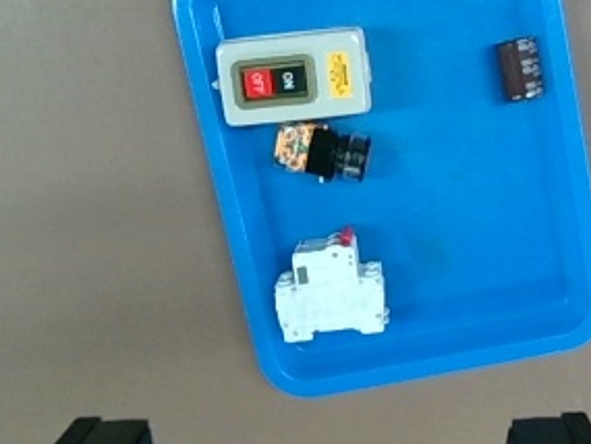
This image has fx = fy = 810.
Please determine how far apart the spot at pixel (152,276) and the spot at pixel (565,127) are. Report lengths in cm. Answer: Close to 33.2 centimeters.
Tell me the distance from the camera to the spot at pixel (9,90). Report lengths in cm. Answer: About 61.8 centimeters from the camera.
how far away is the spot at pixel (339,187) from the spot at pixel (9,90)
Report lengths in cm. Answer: My estimate is 25.7 centimeters.
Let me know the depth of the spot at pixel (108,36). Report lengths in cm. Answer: 59.9 centimeters from the camera.
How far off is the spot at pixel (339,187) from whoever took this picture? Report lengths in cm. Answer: Maybe 60.6 centimeters.
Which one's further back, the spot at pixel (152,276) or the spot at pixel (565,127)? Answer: It would be the spot at pixel (152,276).
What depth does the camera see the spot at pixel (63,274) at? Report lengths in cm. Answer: Approximately 65.1 centimeters.
